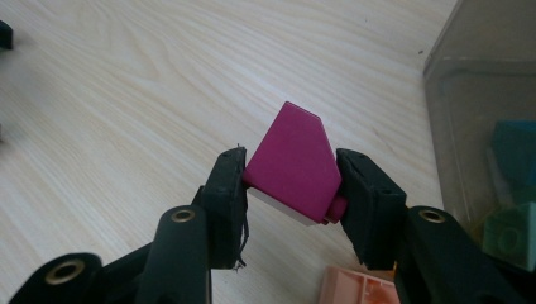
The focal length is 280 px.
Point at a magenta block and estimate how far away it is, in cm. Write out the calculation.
Position in the image: (292, 162)
Endpoints: (261, 141), (339, 187)
Apparent size = √((339 - 261)² + (187 - 141)²) = 91 px
Real size ≈ 2.9 cm
Distance from the camera = focal length × real size / apparent size = 280 × 2.9 / 91 = 8.9 cm
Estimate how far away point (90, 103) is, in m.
0.206
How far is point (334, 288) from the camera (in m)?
0.132
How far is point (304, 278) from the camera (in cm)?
15.1
